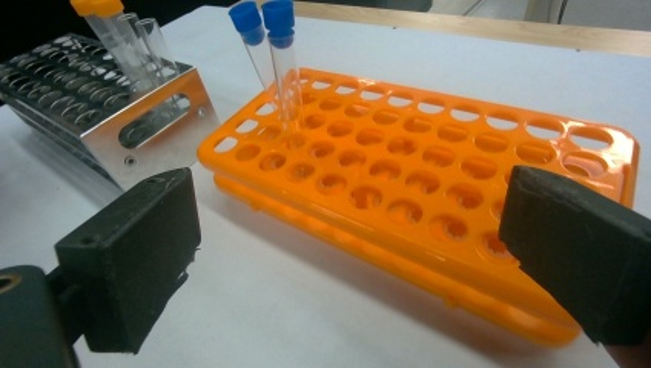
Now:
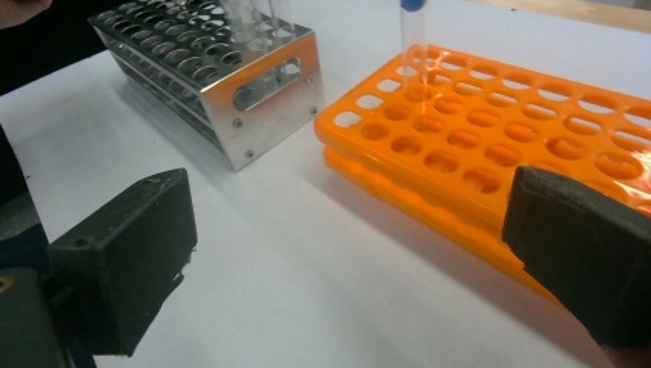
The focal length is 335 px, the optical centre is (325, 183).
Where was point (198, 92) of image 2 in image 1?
[79, 137]
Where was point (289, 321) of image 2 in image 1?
[182, 341]
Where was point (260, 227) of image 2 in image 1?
hidden
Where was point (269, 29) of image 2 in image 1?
[155, 69]
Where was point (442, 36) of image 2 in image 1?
[335, 57]
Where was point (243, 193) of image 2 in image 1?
hidden
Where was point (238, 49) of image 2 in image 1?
[123, 91]
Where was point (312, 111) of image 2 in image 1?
hidden
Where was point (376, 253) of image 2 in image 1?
[266, 264]
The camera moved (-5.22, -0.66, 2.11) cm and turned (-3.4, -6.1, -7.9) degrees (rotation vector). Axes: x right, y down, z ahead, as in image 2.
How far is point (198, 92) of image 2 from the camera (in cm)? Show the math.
Same point in image 1: (79, 137)
Lens distortion: small
With the camera's turn undone = (79, 137) rotated by (3.4, 6.1, 7.9) degrees = (137, 91)
Parallax in x = 137 - 198 = -61 px
Pixels from centre = 137 - 325 = -188 px
Depth = (focal length * move right - pixels from centre * move ahead) / parallax = (335 * (-5.22) - (-188) * 2.11) / (-61) = (-1748.7 - (-396.68)) / (-61) = -1352.02 / (-61) = 22.2 cm
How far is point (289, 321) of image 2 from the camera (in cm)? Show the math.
Same point in image 1: (182, 341)
Lens distortion: small
With the camera's turn undone = (182, 341) rotated by (3.4, 6.1, 7.9) degrees = (208, 294)
Parallax in x = 208 - 289 = -81 px
Pixels from centre = 208 - 325 = -117 px
Depth = (focal length * move right - pixels from centre * move ahead) / parallax = (335 * (-5.22) - (-117) * 2.11) / (-81) = (-1748.7 - (-246.87)) / (-81) = -1501.83 / (-81) = 18.5 cm
